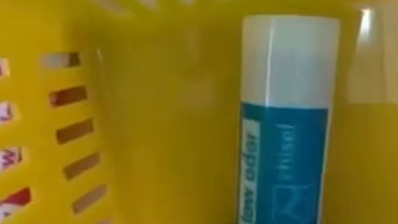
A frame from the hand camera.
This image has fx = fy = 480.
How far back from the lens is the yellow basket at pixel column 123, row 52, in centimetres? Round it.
Close to 11 centimetres.
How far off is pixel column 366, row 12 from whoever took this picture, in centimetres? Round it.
That's 10 centimetres.
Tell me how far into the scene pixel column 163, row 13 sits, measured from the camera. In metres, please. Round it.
0.10 metres from the camera.
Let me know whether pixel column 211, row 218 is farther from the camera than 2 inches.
Yes
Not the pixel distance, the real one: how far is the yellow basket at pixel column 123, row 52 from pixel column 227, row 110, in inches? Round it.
approx 1 inch
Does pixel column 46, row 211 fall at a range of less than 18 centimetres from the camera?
Yes
